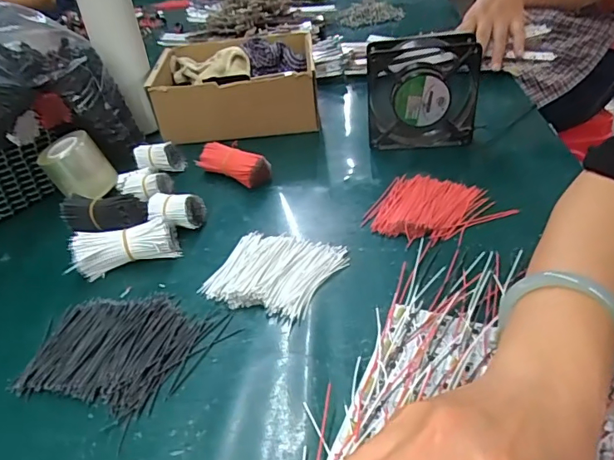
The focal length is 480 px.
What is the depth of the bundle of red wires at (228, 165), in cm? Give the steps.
Edges: (202, 150), (270, 178)
Physical span ≈ 8.7 cm
Apparent span = √((270 − 202)² + (178 − 150)²) = 74 px
Depth = focal length × physical span / apparent span = 480 × 8.7 / 74 = 56.4 cm
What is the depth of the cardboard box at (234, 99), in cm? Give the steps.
Edges: (148, 98), (316, 81)
Physical span ≈ 24.0 cm
Apparent span = √((316 − 148)² + (98 − 81)²) = 169 px
Depth = focal length × physical span / apparent span = 480 × 24.0 / 169 = 68.2 cm
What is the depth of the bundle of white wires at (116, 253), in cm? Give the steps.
Edges: (65, 271), (182, 250)
Physical span ≈ 11.2 cm
Apparent span = √((182 − 65)² + (271 − 250)²) = 119 px
Depth = focal length × physical span / apparent span = 480 × 11.2 / 119 = 45.2 cm
